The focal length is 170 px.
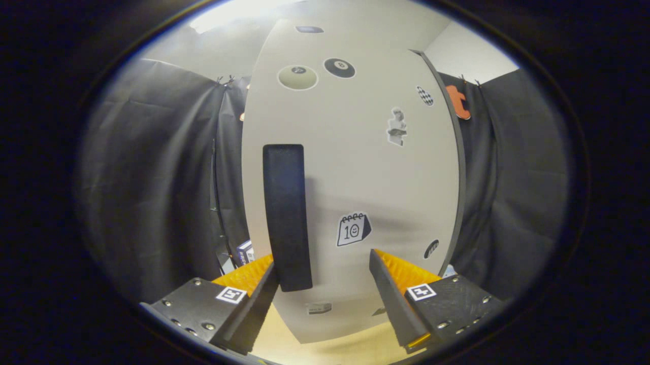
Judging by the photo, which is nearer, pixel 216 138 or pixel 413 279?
pixel 413 279

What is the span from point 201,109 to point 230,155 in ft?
1.29

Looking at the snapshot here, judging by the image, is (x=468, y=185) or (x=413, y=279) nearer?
(x=413, y=279)

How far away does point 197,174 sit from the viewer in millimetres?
682

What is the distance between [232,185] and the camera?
78.7cm

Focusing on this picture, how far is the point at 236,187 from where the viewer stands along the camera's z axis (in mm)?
788

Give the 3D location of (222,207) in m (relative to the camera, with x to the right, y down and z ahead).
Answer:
(-0.600, 0.116, 0.792)

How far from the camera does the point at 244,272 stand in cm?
9.6

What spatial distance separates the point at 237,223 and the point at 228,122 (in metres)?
0.66

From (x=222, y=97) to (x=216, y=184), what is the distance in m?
0.64

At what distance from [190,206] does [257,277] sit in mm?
882

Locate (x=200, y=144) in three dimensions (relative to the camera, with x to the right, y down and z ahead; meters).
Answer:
(-0.704, -0.280, 0.673)

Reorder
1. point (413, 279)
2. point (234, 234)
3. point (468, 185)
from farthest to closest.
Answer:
point (234, 234), point (468, 185), point (413, 279)

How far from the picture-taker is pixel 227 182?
2.571 ft

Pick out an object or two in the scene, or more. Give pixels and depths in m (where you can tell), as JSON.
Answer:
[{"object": "tall black handle", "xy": [286, 216]}, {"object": "light wooden tabletop", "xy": [325, 349]}, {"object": "white cabinet door", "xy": [355, 167]}, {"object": "small box", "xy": [245, 251], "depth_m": 0.533}]

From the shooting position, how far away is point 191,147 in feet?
2.06

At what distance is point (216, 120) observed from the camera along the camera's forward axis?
28.89 inches

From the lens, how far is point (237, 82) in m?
0.71
